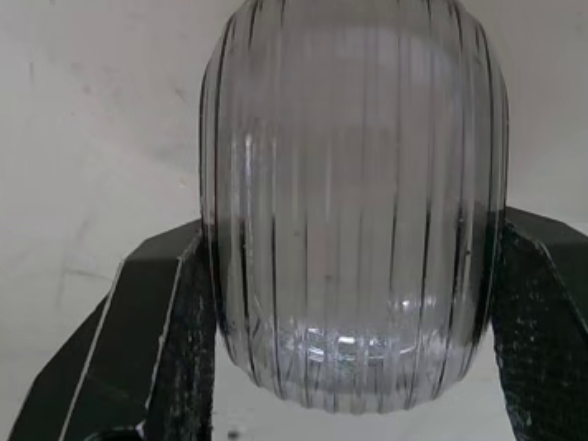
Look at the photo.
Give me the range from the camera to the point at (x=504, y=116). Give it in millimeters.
About 92 millimeters
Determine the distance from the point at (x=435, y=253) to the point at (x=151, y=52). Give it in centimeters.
About 5.4 centimeters
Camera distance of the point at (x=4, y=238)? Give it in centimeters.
About 11.6 centimeters
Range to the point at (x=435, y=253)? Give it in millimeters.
About 85 millimeters
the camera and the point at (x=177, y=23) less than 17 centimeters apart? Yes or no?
Yes
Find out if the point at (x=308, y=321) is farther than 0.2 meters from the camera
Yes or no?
No
